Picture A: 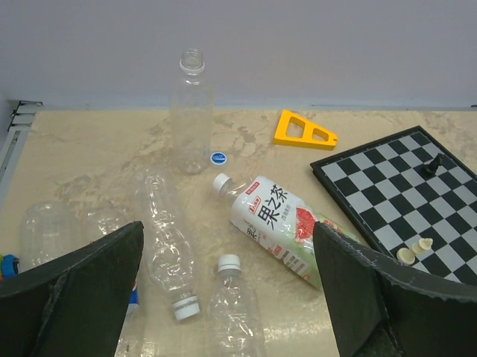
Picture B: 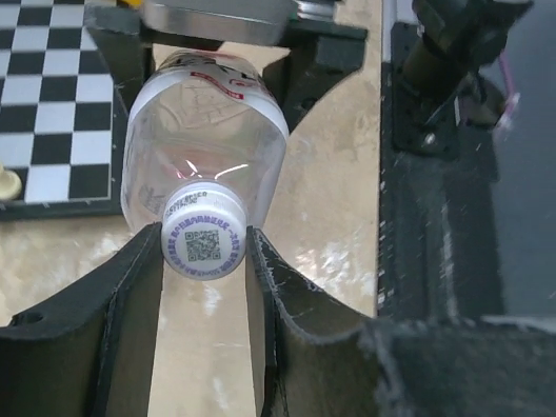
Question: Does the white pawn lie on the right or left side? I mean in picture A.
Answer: right

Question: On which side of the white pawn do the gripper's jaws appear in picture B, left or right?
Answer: right

